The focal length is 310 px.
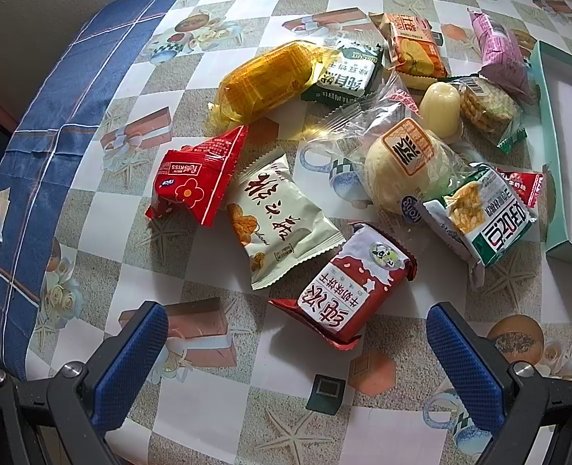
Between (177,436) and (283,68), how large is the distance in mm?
288

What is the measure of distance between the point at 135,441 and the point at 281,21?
0.438 meters

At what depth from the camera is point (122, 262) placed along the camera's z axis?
0.234 m

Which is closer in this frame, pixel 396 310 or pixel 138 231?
pixel 396 310

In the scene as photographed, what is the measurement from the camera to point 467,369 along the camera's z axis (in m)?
0.075

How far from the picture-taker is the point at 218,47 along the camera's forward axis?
0.977 feet

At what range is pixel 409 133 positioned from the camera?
16.6 centimetres

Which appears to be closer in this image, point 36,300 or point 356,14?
point 36,300

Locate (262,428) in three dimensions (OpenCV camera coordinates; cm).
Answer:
(-1.6, 12.8, 17.1)

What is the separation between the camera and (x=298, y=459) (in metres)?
0.159

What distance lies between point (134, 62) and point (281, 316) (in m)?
0.367

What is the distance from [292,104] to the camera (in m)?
0.249

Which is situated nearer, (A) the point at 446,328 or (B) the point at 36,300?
(A) the point at 446,328

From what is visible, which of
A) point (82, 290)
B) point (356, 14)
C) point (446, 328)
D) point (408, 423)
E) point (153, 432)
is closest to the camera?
point (446, 328)

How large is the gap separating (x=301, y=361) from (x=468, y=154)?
19.5 centimetres

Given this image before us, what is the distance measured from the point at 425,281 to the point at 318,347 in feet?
0.265

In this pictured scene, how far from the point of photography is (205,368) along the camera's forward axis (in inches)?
7.57

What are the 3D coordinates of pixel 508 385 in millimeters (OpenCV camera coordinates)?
(58, 42, 58)

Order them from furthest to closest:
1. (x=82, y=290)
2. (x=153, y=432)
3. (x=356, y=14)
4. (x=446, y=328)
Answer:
(x=356, y=14) > (x=82, y=290) > (x=153, y=432) > (x=446, y=328)

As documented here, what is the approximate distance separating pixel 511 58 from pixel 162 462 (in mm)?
435

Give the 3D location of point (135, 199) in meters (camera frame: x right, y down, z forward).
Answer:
(-0.136, -0.029, 0.252)

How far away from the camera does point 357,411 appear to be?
0.165 m

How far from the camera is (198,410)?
0.182 m
